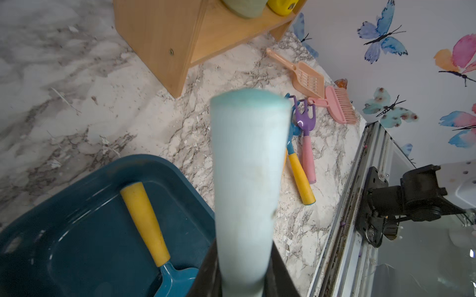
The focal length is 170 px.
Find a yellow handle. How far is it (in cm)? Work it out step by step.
Pixel: (134, 195)
Opposite edges: (130, 184), (163, 264)
Size in pixels = √((163 - 130)² + (264 - 184)²) = 87 px
Actual size ≈ 10.1 cm
Distance = focal length · actual size / size in pixels = 170 · 10.1 / 87 = 19.7 cm
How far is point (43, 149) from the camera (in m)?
0.20
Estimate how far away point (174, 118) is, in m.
0.28
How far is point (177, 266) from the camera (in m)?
0.22
